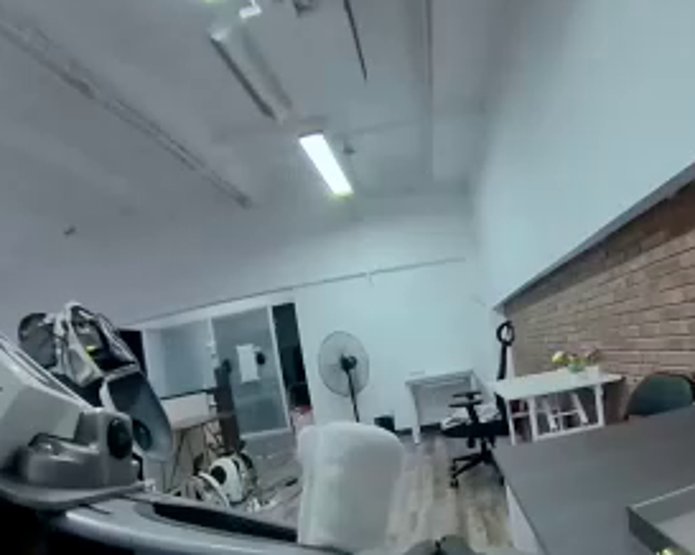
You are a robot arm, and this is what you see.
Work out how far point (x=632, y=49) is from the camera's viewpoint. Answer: 0.97 metres.
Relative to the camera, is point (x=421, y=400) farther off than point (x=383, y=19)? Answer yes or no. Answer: Yes.
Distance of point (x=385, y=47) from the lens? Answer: 2.54 metres.
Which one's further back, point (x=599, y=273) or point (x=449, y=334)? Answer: Point (x=449, y=334).
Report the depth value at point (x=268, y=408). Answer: 4.57 metres.
